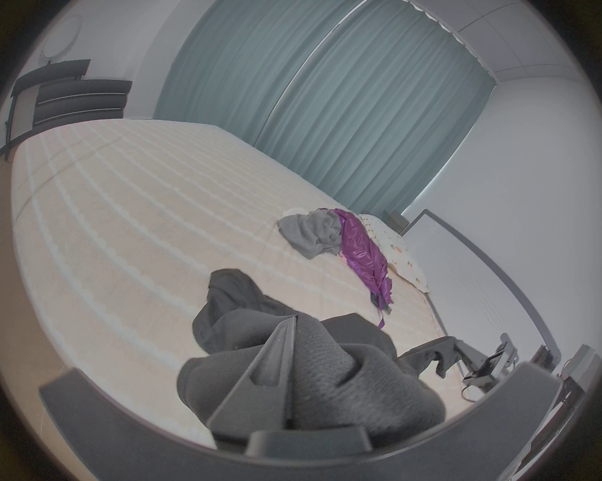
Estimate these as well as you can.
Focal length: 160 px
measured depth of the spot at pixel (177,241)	26 cm
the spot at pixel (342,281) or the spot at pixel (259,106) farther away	The spot at pixel (259,106)
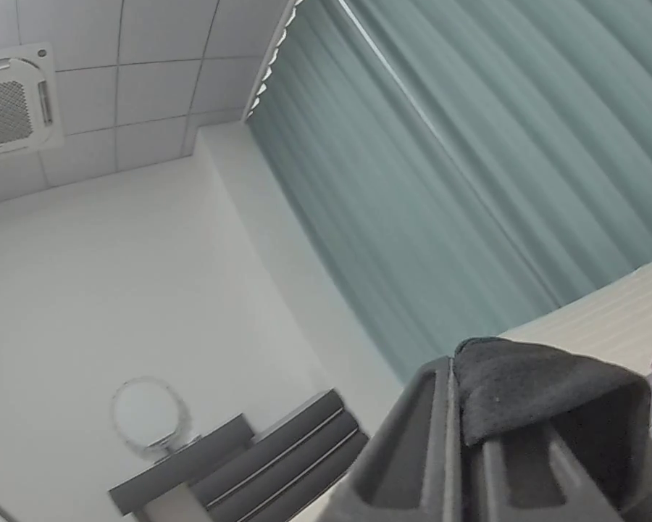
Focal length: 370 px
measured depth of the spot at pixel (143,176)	329 cm
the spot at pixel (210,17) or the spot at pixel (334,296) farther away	The spot at pixel (334,296)
